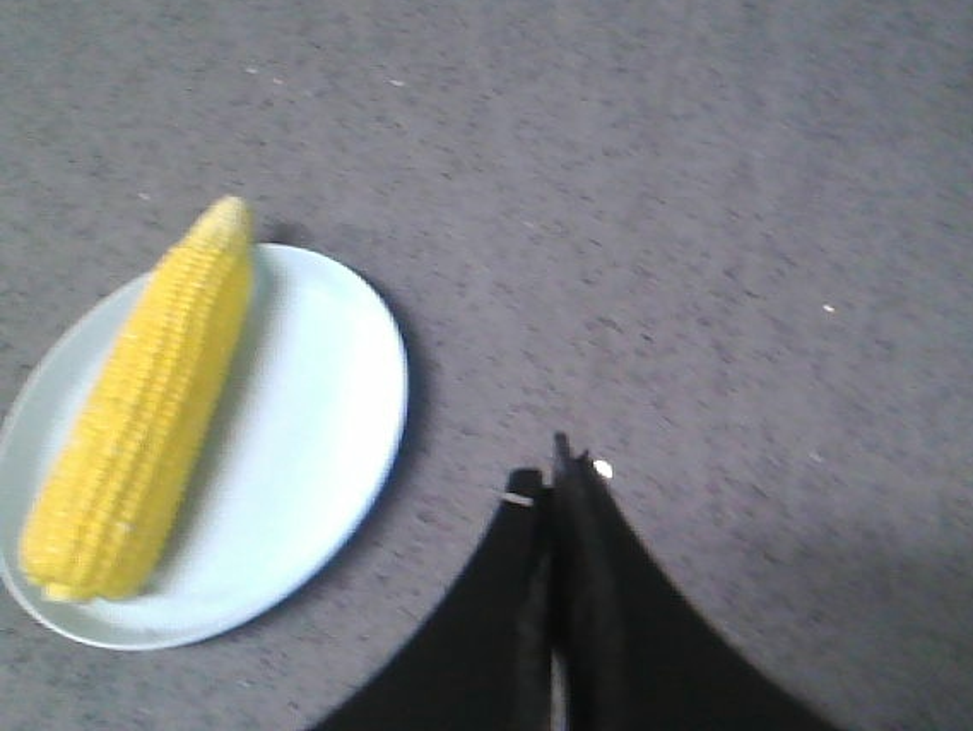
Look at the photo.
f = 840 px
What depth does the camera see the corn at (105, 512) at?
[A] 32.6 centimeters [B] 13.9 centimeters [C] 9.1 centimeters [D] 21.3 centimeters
[A]
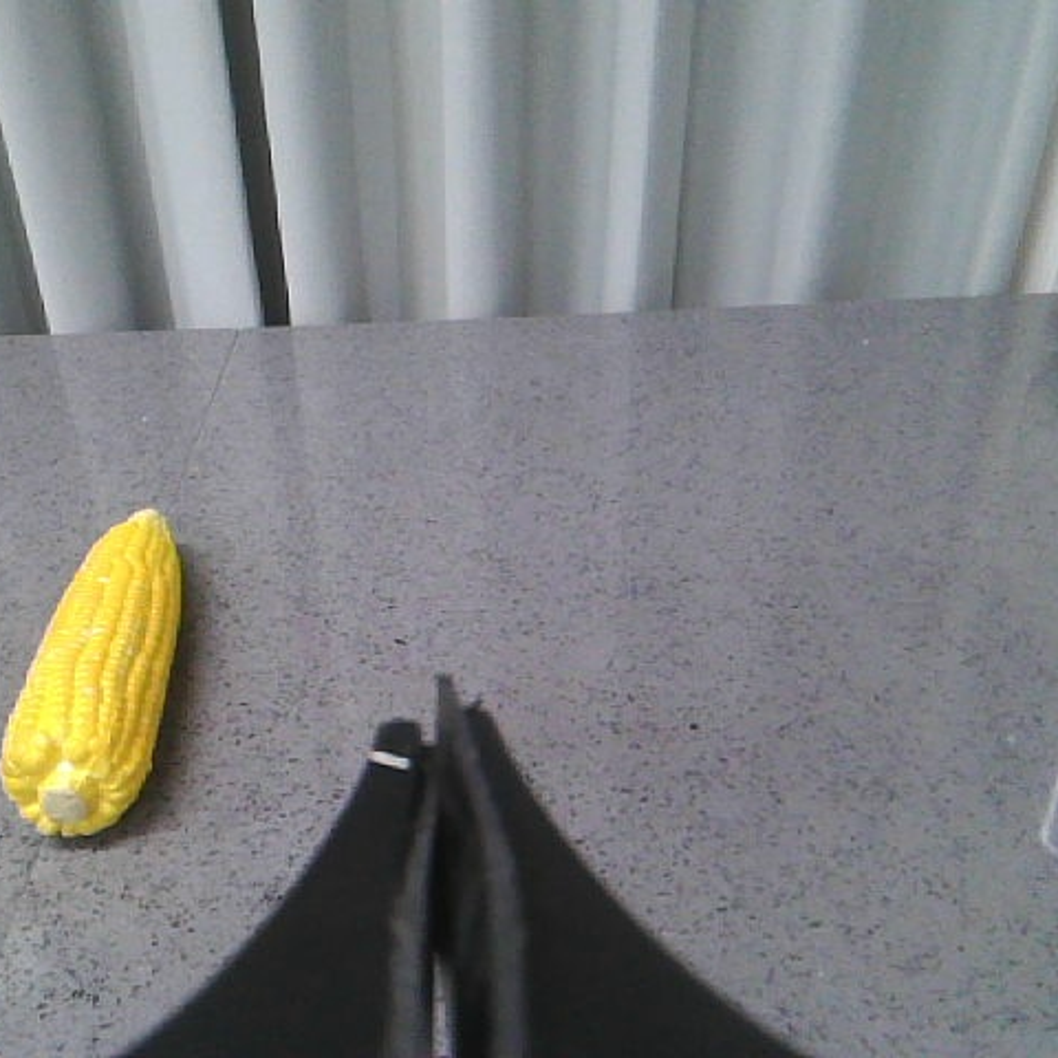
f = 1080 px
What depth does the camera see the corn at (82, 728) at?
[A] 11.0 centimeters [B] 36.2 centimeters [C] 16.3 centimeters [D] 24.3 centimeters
[B]
